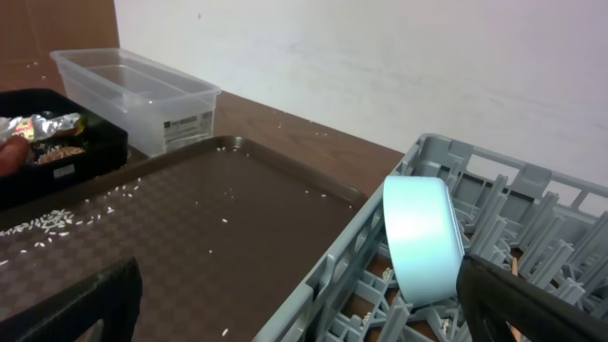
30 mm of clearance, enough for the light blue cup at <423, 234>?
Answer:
nope
